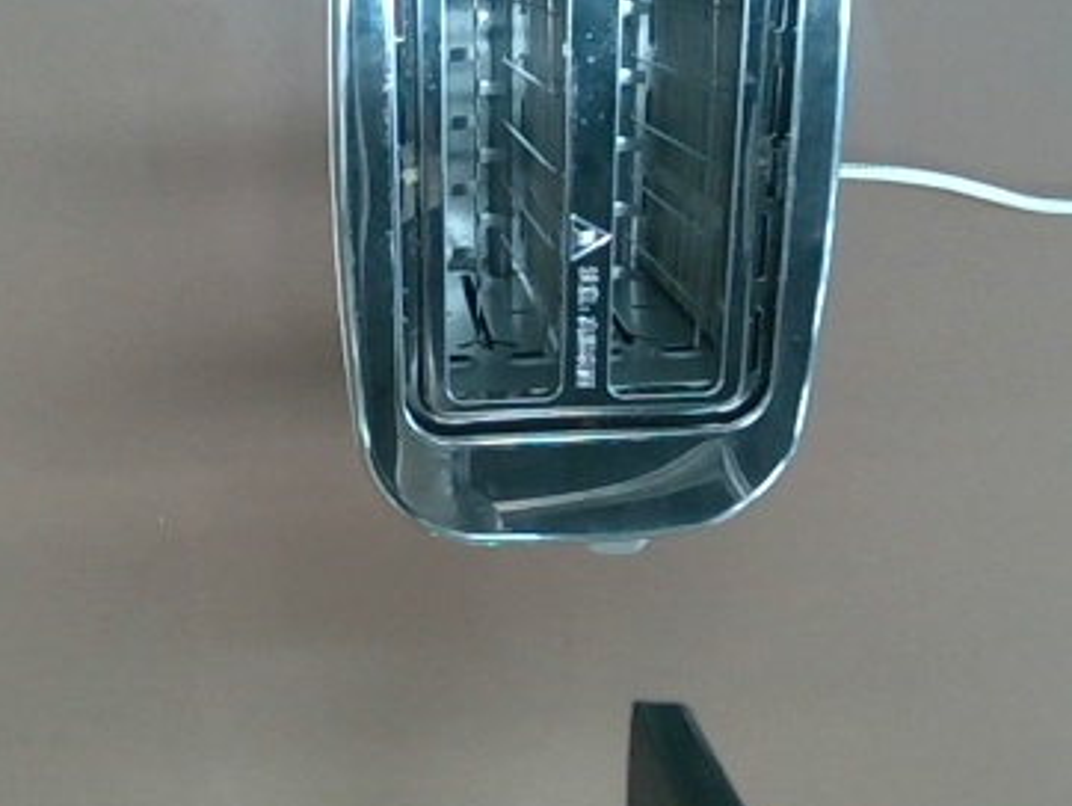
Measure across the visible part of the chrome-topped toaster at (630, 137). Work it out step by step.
Actual size: about 15.3 cm
Endpoints: (333, 137), (836, 137)
Apparent size = 836 - 333 = 503 px
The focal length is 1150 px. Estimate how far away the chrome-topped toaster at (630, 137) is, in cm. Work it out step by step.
Depth = focal length * actual size / apparent size = 1150 * 15.3 / 503 = 35.0 cm
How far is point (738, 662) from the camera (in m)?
0.61
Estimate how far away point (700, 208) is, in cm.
38.7
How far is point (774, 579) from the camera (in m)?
0.60
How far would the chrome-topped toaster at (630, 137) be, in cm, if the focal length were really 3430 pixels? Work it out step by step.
Depth = focal length * actual size / apparent size = 3430 * 15.3 / 503 = 104.3 cm
